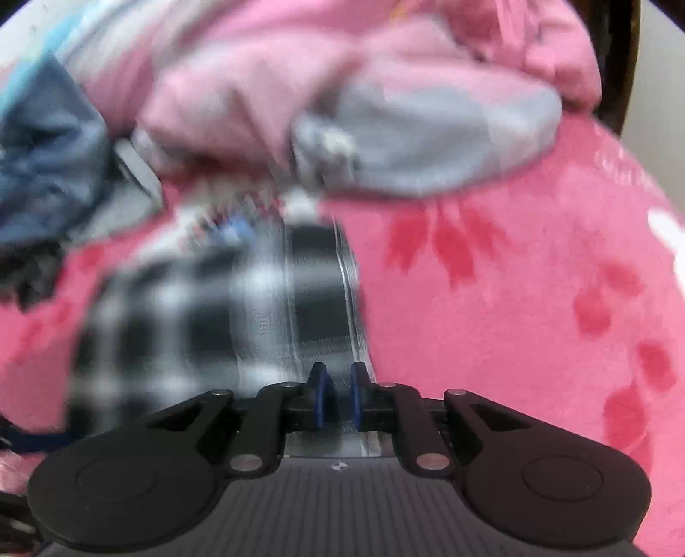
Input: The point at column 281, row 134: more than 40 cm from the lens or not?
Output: No
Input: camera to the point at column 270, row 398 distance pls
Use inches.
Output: ~3.4 in
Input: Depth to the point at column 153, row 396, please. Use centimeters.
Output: ~16.1 cm
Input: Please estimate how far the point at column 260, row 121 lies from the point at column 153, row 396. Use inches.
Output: ~10.0 in
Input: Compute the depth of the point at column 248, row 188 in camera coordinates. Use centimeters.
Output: ~36.5 cm
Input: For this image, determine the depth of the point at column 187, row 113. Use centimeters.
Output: ~26.6 cm
